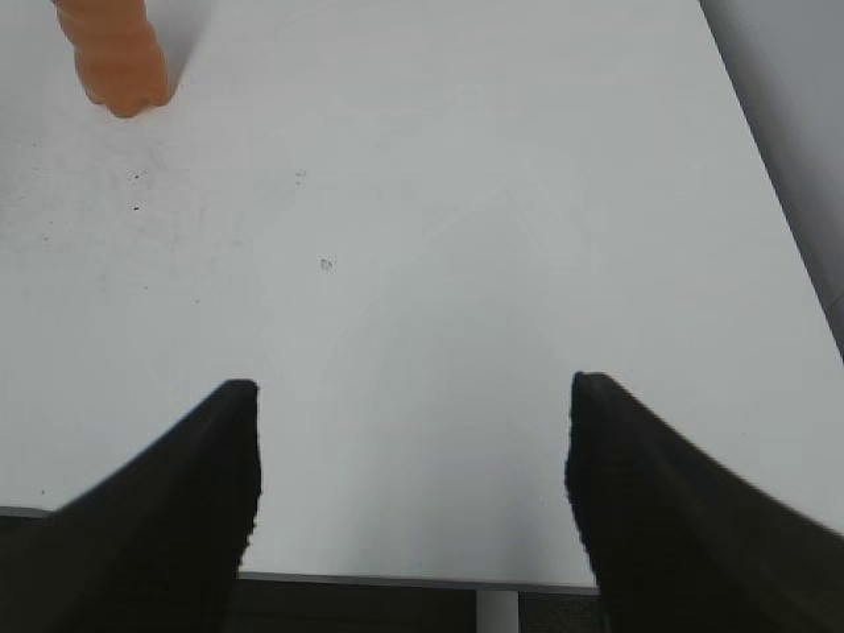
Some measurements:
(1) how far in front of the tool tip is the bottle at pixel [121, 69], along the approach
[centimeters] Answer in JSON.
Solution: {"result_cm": 38.7}
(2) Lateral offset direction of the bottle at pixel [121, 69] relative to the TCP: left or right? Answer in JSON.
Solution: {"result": "left"}
